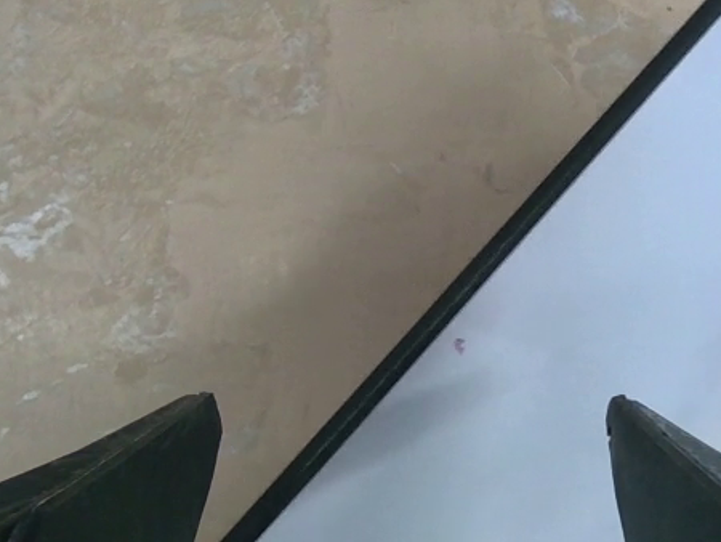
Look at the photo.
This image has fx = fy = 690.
tool tip to the whiteboard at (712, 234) along axis: 10.2 cm
the whiteboard lateral displacement from the gripper axis: 10.5 cm right
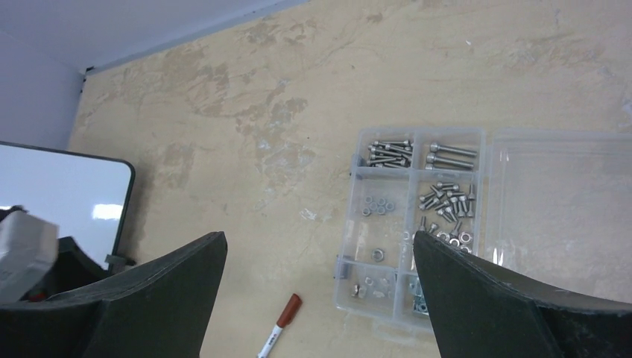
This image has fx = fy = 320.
tool tip to the red cap along axis: 7.5 cm
the red cap lateral displacement from the gripper axis: 3.2 cm left
